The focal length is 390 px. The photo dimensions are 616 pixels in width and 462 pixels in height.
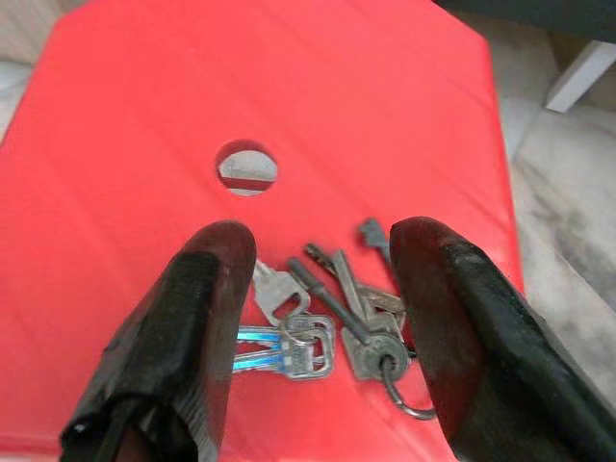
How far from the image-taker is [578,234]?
65.5cm

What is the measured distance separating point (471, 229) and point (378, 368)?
78 millimetres

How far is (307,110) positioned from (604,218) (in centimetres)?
70.1

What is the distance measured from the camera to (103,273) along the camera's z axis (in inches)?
6.51

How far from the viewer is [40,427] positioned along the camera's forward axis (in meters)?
0.143

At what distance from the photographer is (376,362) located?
0.488ft

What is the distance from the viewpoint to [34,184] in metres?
0.184

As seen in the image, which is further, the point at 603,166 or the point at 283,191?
the point at 603,166

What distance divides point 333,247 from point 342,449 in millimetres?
79

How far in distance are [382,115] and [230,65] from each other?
0.090m

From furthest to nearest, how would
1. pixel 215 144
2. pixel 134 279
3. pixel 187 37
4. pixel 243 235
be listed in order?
1. pixel 187 37
2. pixel 215 144
3. pixel 134 279
4. pixel 243 235

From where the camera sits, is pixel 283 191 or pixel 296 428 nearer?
pixel 296 428

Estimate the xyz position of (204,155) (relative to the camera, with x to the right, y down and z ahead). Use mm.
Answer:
(-50, -34, 193)

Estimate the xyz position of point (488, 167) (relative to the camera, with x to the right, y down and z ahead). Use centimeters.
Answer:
(9.2, -2.8, 19.3)

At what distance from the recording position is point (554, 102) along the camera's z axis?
0.747 m

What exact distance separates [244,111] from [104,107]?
0.245 feet

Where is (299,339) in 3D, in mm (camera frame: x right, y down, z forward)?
(-2, 46, 152)

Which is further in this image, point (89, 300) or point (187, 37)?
point (187, 37)

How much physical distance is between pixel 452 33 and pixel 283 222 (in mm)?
163

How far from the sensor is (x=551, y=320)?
593 mm

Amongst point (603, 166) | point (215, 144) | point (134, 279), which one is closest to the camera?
point (134, 279)

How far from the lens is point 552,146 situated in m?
0.746

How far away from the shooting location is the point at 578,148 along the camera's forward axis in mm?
745
